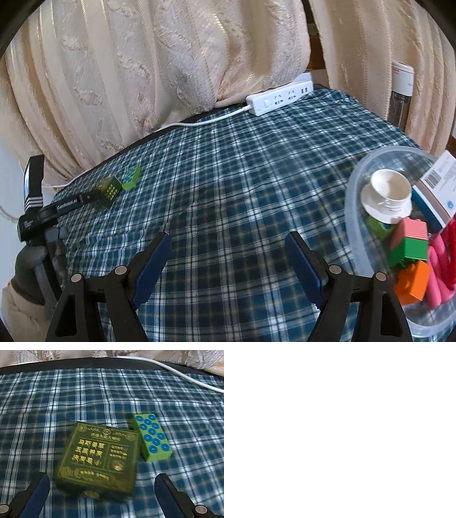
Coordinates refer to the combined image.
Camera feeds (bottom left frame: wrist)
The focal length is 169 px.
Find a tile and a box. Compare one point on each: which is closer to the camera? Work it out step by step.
Tile: at (153, 440), depth ≈ 18.0 cm
Box: at (100, 460), depth ≈ 13.8 cm
Compare the depths: 13.8 < 18.0
Closer to the camera: box
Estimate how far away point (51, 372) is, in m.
0.284
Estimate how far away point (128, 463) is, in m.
0.136
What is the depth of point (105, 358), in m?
0.324
